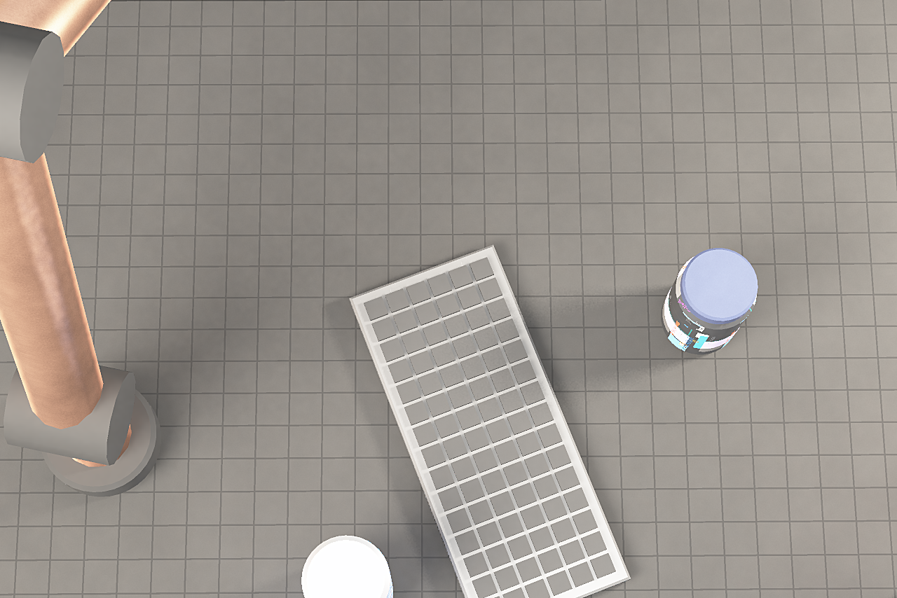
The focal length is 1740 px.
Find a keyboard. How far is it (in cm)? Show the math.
Location: (488, 434)
Edge pixels: (414, 468), (561, 411)
Size in the image = √((561 − 414)² + (468 − 411)²) = 158 px
Physical size ≈ 13.0 cm
Distance = focal length × physical size / size in the image = 1740 × 13.0 / 158 = 143.2 cm
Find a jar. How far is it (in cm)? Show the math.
Location: (709, 301)
Edge pixels: (675, 281), (743, 320)
Size in the image = √((743 − 675)² + (320 − 281)²) = 78 px
Physical size ≈ 6.2 cm
Distance = focal length × physical size / size in the image = 1740 × 6.2 / 78 = 138.3 cm
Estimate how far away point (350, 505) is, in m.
1.427
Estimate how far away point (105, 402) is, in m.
1.265
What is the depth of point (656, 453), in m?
1.441
